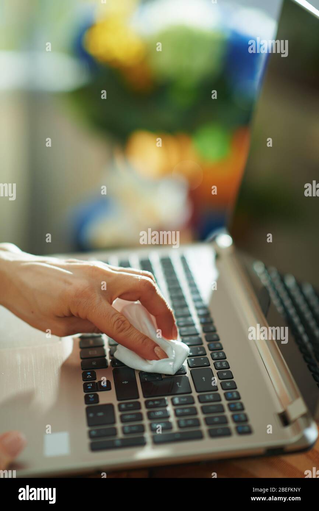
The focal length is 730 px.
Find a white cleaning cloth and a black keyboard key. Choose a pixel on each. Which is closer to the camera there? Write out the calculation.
White cleaning cloth: pixel (150, 331), depth ≈ 53.7 cm
Black keyboard key: pixel (118, 443), depth ≈ 46.9 cm
Comparison: 46.9 < 53.7
Answer: black keyboard key
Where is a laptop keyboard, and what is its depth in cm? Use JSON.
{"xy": [165, 386], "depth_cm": 50.9}
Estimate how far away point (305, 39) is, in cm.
55.9
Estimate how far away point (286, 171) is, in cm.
60.7
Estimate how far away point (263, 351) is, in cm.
54.7
